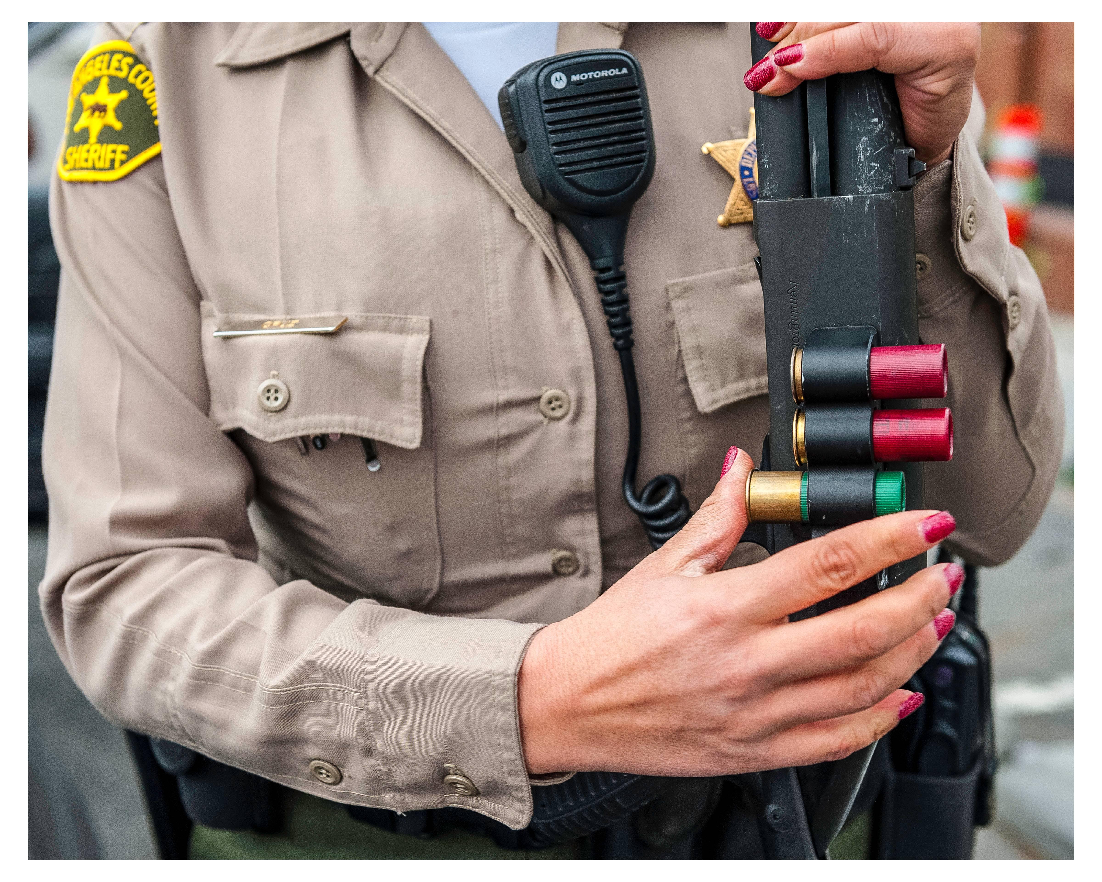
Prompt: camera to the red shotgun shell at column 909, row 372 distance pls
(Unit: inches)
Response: ~25.3 in.

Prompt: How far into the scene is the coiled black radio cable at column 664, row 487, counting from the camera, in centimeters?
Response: ~81.7 cm.

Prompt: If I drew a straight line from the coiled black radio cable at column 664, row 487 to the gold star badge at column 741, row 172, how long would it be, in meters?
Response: ~0.174 m.

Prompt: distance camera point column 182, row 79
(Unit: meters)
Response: ~0.835 m.

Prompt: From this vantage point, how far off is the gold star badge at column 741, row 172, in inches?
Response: ~32.1 in.

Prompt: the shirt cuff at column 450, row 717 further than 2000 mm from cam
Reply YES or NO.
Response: NO.

